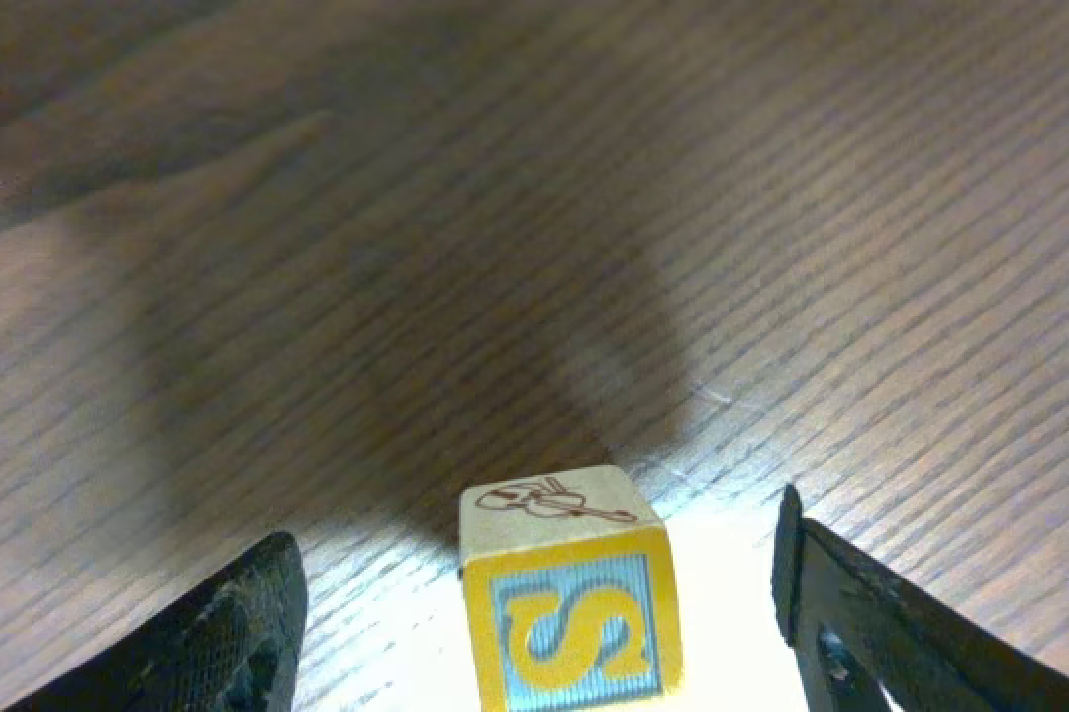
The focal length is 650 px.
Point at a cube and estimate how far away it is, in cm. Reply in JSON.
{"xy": [571, 596], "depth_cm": 8.5}
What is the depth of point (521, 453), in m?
0.12
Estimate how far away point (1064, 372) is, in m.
0.13
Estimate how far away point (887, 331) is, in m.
0.12
